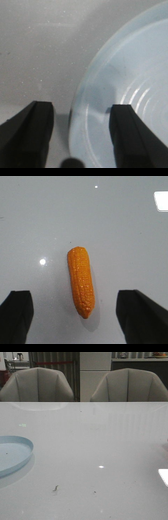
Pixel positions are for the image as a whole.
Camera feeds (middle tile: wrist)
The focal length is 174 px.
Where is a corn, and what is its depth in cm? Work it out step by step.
Pixel: (81, 282)
Edges: (76, 246), (86, 318)
Size in pixels = √((86 − 76)² + (318 − 246)²) = 73 px
Real size ≈ 13.6 cm
Depth = focal length × real size / size in pixels = 174 × 13.6 / 73 = 32.4 cm
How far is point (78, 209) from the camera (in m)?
0.46
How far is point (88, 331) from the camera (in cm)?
30.2
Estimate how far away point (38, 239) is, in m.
0.41
